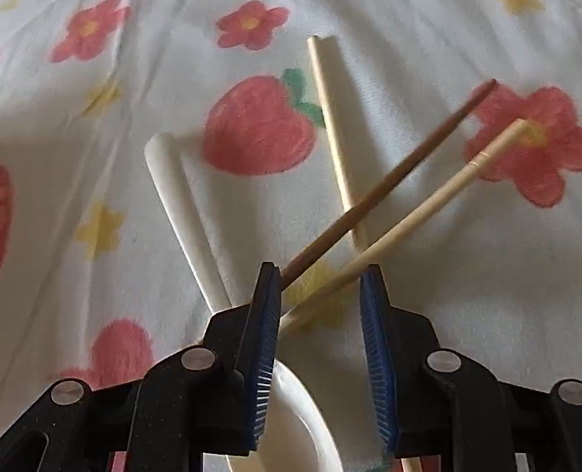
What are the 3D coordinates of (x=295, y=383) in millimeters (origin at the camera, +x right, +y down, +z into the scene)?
(1, 45, 125)

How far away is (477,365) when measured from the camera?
77mm

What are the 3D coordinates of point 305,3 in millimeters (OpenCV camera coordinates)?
(6, -112, 187)

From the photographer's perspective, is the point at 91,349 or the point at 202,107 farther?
the point at 202,107

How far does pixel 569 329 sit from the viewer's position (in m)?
0.117

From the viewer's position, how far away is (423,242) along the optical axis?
0.138m

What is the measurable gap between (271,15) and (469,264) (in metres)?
0.146

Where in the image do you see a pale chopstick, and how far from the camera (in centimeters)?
[448,191], 14.2 centimeters

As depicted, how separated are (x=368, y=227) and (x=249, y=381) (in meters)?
0.079

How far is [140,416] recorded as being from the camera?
6.6 cm

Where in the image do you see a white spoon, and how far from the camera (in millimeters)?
(294,456), 121 millimeters

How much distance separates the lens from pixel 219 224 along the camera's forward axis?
0.156 metres

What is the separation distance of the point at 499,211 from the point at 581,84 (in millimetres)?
74

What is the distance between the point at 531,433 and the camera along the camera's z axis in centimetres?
6.7

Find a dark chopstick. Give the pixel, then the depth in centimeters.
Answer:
[406,163], 14.8 centimeters

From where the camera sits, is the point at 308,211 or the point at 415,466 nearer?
the point at 415,466

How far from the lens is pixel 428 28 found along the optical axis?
168 millimetres

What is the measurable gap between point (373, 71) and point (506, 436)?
0.481ft

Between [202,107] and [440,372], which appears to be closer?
[440,372]

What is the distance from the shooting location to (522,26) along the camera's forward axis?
0.158 m
